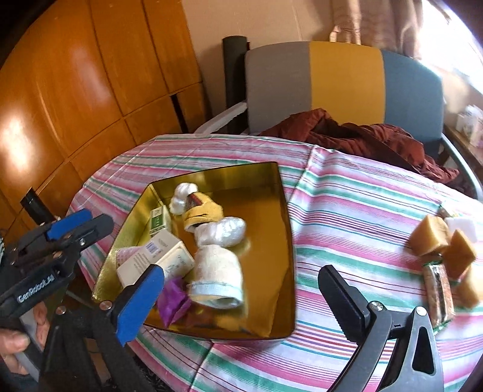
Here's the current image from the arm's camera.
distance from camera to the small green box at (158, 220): 12 inches.
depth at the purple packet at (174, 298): 7 inches.
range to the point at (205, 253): 8 inches.
